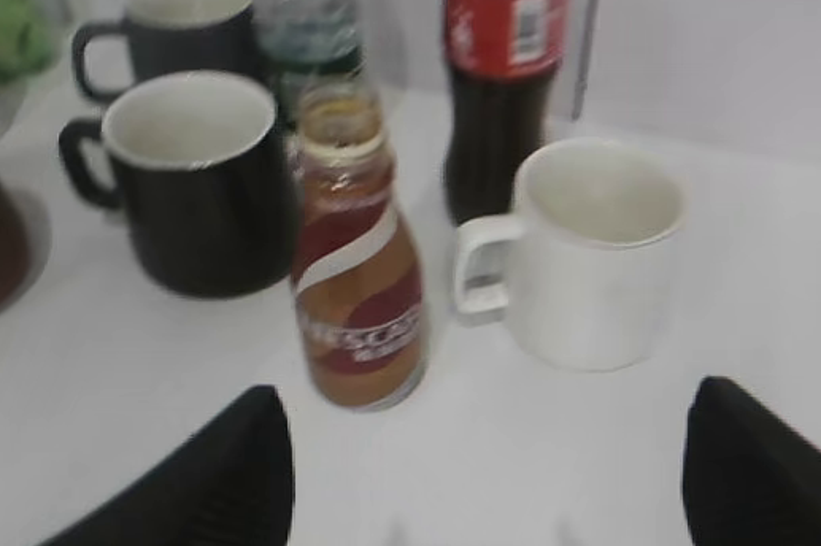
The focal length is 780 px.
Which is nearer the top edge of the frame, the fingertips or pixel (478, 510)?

The fingertips are closer to the top edge than pixel (478, 510).

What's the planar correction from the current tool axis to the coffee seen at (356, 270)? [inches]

It's 1.8 in left and 1.6 in down.

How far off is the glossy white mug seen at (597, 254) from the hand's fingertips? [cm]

Estimated at 20.0 cm.

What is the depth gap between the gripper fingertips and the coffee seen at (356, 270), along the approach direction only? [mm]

159 mm from the fingertips.

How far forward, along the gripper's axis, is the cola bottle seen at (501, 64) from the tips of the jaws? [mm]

Roughly 262 mm ahead of the tips.

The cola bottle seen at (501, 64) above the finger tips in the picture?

Yes.

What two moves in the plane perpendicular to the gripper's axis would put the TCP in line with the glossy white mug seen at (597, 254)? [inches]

Go 1.8 in right and 1.9 in down.

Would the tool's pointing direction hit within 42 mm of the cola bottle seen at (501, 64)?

Yes

